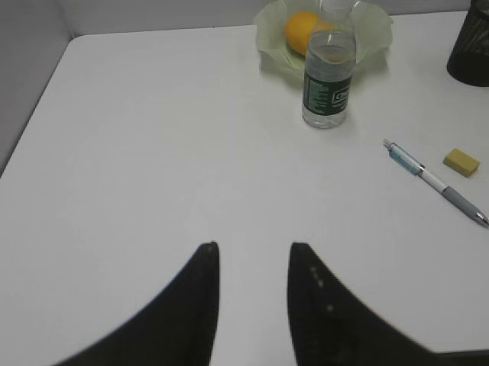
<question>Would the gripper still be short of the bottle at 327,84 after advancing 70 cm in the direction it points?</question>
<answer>no</answer>
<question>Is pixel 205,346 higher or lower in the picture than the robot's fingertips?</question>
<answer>lower</answer>
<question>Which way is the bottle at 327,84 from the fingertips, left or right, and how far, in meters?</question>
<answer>right: 0.094 m</answer>
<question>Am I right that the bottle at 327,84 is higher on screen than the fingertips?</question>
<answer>yes</answer>
